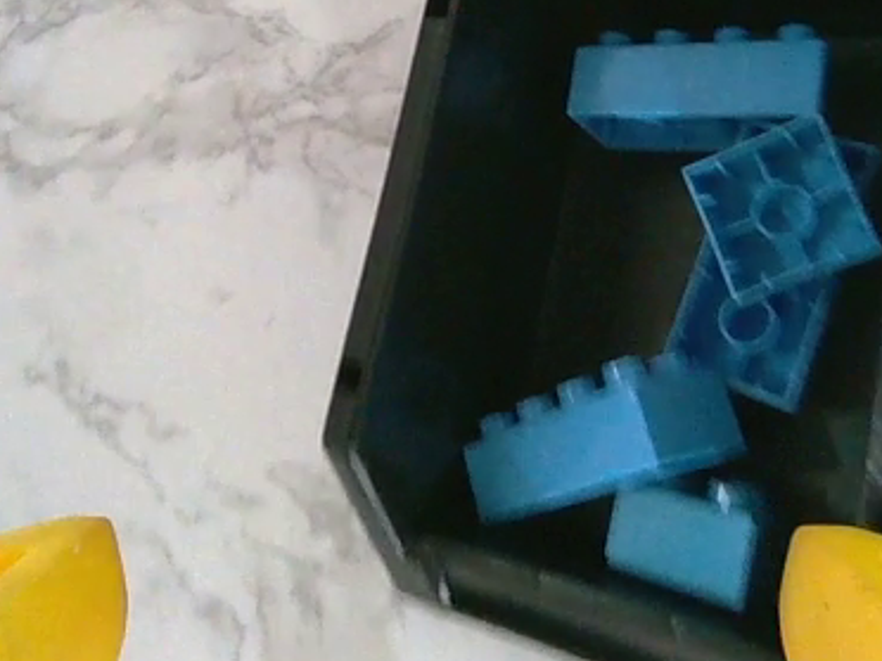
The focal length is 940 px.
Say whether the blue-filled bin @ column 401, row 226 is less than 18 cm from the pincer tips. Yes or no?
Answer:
yes
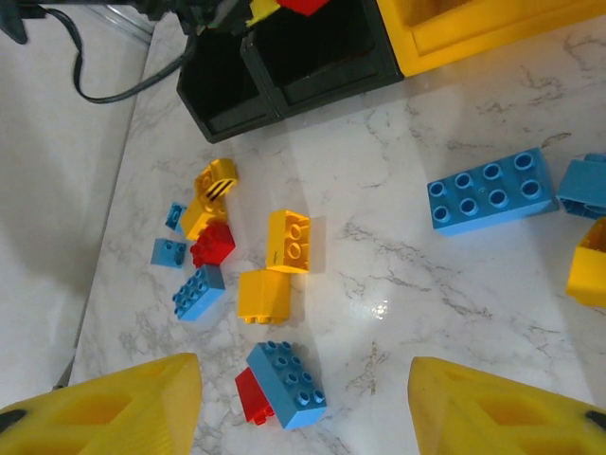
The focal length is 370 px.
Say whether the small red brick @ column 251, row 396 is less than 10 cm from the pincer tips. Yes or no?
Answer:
no
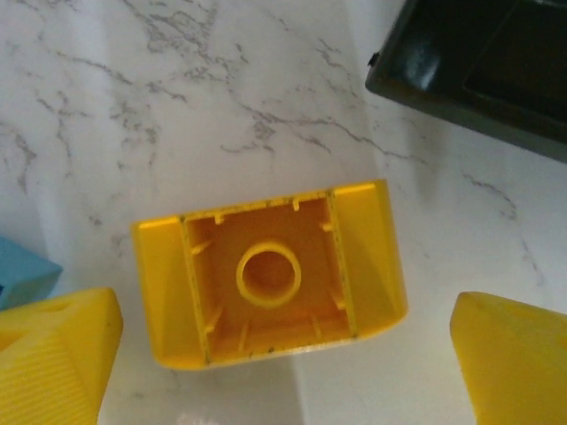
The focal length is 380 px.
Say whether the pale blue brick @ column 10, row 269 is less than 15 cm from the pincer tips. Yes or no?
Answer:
yes
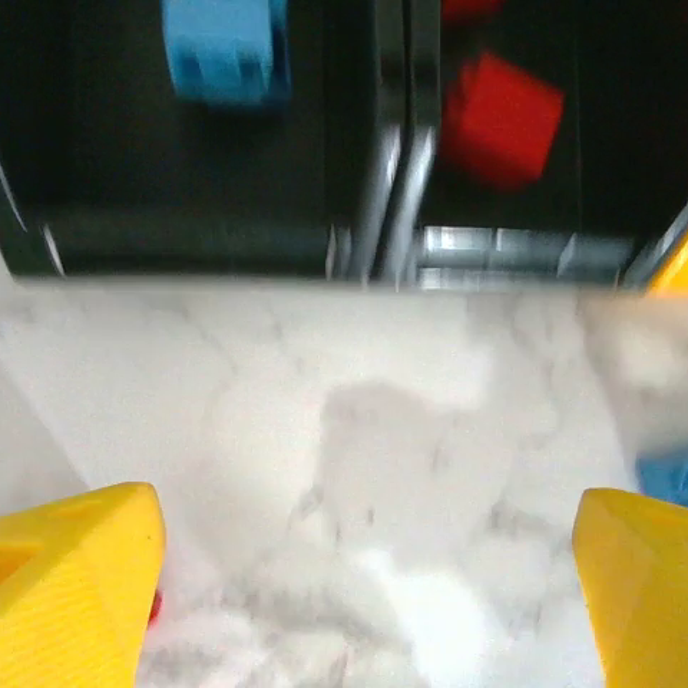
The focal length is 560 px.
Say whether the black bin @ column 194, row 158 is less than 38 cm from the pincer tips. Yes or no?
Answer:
yes
